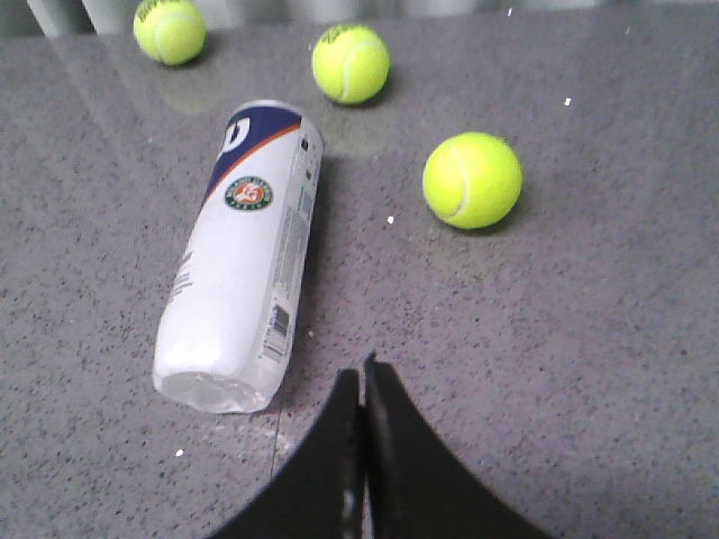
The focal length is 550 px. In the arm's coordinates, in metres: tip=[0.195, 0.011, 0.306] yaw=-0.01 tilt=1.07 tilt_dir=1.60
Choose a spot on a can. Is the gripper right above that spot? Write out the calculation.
Can: pixel (226, 331)
Where the gripper would land: below the picture
Gap right in the picture ≈ -0.080 m
Gap up in the picture ≈ 0.102 m
Picture right, in the arm's axes = (cos(yaw), sin(yaw)) = (cos(-0.01), sin(-0.01)) = (1.000, -0.010)
Picture up, in the arm's axes = (-sin(yaw), cos(yaw)) = (0.010, 1.000)
Move = gap right × picture right + gap up × picture up = -0.080 × (1.000, -0.010) + 0.102 × (0.010, 1.000) = (-0.079, 0.103) m
Target = tip + move = (0.195, 0.011) + (-0.079, 0.103) = (0.116, 0.114) m
Distance to move = √((-0.079)² + 0.103²) = 0.130 m
Lined up (within 0.02 m)? 0.130 ≥ 0.02, so no
